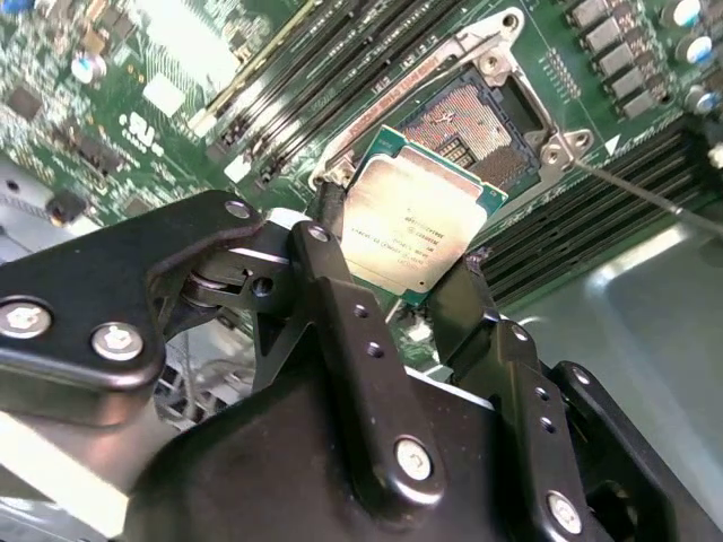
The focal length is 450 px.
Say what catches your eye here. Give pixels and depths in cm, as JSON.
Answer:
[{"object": "cpu", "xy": [408, 209], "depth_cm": 13.8}]

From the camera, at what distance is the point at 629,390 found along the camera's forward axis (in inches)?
6.70

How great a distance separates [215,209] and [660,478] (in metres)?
0.108

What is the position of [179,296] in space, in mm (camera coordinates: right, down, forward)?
(-40, 6, 98)

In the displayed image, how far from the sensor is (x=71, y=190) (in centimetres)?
20.0

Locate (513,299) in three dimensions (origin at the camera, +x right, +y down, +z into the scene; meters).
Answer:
(0.078, 0.016, 0.228)

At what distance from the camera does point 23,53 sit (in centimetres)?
16.7

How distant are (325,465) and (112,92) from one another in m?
0.175

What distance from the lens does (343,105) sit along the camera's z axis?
0.567ft

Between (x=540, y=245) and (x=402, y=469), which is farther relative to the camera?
(x=540, y=245)

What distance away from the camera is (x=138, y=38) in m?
0.163

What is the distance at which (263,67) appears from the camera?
166 millimetres

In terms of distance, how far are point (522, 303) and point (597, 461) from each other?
0.446 ft

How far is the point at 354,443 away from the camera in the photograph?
0.207ft

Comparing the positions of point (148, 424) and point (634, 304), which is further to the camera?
point (634, 304)

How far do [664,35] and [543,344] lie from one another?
13.2 cm

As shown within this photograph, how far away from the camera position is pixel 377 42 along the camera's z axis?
16.0 centimetres

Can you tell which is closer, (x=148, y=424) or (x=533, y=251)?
(x=148, y=424)
